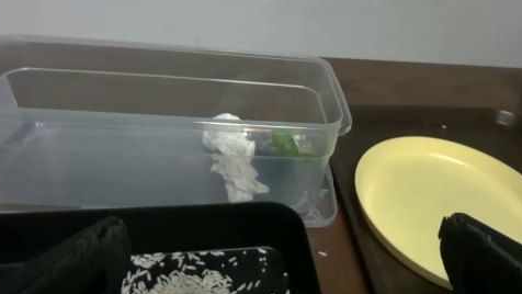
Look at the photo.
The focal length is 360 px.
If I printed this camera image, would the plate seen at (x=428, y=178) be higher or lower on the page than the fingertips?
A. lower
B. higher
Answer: B
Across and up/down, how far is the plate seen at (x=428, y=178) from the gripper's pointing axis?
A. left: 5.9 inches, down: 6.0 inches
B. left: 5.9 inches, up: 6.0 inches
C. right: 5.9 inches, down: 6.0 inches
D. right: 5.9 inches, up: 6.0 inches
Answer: C
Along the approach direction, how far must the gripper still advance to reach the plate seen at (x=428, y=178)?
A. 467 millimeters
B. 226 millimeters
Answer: B
